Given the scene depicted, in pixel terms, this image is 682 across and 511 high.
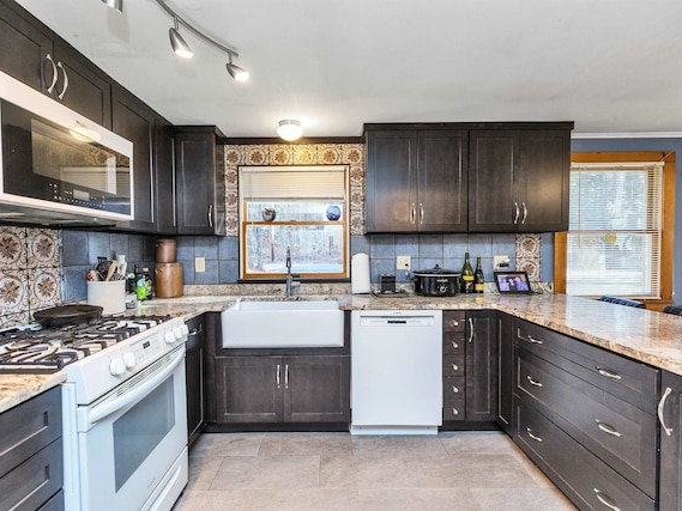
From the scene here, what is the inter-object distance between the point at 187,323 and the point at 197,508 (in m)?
0.92

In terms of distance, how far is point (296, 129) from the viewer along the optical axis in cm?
251

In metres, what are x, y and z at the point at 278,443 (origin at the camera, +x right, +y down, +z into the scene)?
(-0.40, 1.20, 2.36)

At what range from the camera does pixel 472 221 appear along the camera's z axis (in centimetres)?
283

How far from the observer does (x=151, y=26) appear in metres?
1.49

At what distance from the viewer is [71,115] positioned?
1.39 m

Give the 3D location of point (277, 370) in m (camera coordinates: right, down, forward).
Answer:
(-0.42, 0.76, 2.43)

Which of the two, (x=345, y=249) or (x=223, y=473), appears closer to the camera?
(x=223, y=473)

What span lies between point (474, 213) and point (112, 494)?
2639 mm

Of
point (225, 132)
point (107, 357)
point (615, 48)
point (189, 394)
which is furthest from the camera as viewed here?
point (225, 132)

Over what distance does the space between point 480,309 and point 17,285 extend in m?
2.57

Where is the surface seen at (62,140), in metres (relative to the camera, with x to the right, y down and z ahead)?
(-1.03, -0.43, 1.34)

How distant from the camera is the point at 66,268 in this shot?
80.0 inches

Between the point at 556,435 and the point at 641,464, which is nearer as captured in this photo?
the point at 641,464

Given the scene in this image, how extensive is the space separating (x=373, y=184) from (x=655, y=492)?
2.17 meters

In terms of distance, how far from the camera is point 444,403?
97.6 inches

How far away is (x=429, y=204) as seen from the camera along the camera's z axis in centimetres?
282

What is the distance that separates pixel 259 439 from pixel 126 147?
191 centimetres

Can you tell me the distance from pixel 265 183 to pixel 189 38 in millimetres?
1559

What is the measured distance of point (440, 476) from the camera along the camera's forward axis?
2.03 meters

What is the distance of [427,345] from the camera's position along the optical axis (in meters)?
2.44

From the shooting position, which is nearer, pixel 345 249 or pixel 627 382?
pixel 627 382

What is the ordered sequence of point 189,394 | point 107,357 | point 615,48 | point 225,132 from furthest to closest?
point 225,132, point 189,394, point 615,48, point 107,357
